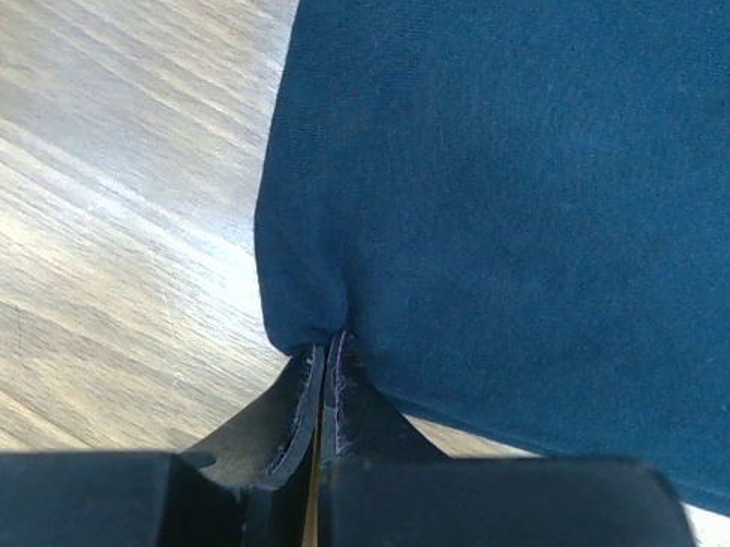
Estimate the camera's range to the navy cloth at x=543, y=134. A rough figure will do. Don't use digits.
Fourteen centimetres
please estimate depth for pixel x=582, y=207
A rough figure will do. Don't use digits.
Fourteen centimetres
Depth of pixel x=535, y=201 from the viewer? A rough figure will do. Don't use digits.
Fourteen centimetres
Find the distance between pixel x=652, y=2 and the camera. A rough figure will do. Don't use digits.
Thirteen centimetres
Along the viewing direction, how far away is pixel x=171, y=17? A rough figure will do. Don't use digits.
Fourteen centimetres
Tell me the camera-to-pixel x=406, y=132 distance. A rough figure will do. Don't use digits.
Fourteen centimetres
